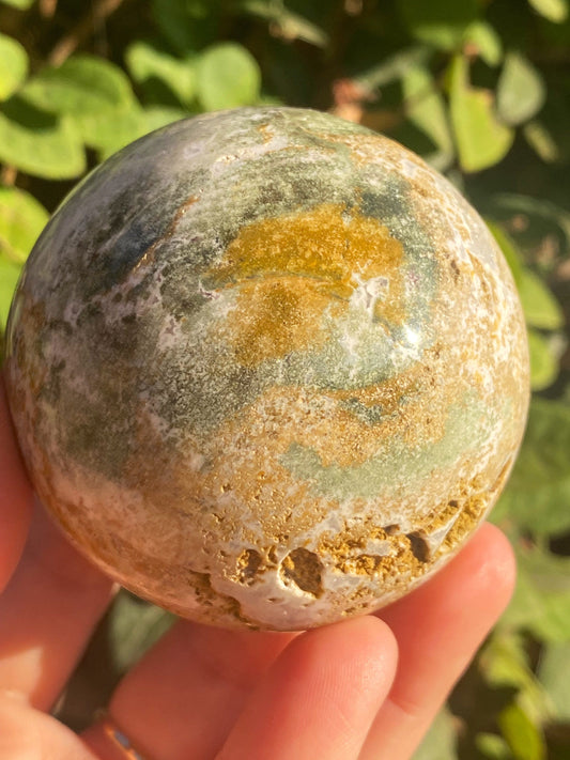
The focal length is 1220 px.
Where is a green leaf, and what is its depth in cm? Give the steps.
Position in the image: (475, 122)
Opposite edges: (455, 57), (490, 166)
Span in the image = √((490 - 455)² + (166 - 57)²) = 114 px
Physical span ≈ 2.4 cm
Distance = focal length × physical span / span in the image = 1220 × 2.4 / 114 = 25.7 cm
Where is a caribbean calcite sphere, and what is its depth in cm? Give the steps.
Position in the image: (267, 369)
Opposite edges: (105, 164), (430, 570)
Span in the image = √((430 - 105)² + (570 - 164)²) = 520 px
Physical span ≈ 7.1 cm
Distance = focal length × physical span / span in the image = 1220 × 7.1 / 520 = 16.7 cm
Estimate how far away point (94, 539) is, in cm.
17.3
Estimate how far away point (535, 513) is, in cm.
24.0
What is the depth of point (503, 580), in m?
0.21
